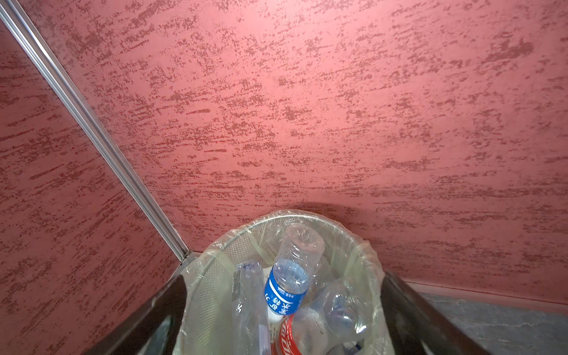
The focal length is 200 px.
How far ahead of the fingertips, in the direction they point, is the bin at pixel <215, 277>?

Something like 16.4 cm.

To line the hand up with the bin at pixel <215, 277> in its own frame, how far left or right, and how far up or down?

The gripper should go 10.6 cm left and 20.9 cm down.

